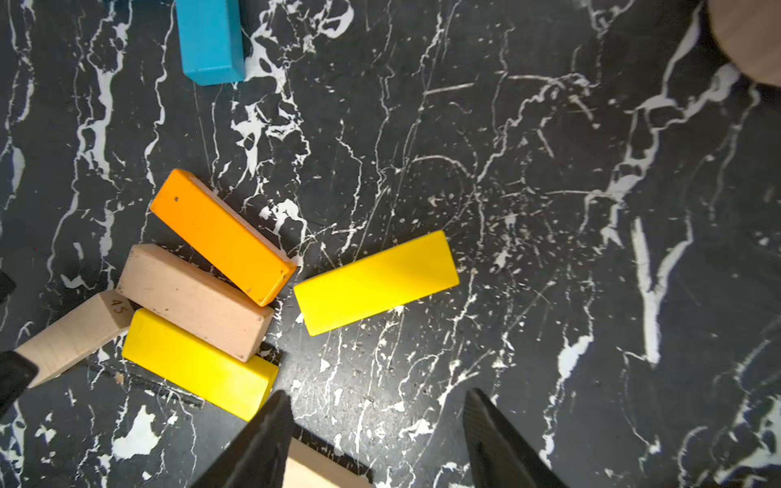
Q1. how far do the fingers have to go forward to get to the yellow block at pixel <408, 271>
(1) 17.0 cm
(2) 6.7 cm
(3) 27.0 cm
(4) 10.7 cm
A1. (2) 6.7 cm

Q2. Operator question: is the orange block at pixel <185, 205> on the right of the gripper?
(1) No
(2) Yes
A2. (1) No

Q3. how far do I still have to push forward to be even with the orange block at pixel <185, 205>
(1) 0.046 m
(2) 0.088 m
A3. (2) 0.088 m

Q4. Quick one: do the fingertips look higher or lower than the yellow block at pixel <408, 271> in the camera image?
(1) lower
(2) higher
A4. (1) lower

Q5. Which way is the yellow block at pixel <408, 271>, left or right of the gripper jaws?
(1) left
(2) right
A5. (2) right

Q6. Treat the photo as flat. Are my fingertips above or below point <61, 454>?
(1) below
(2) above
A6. (2) above

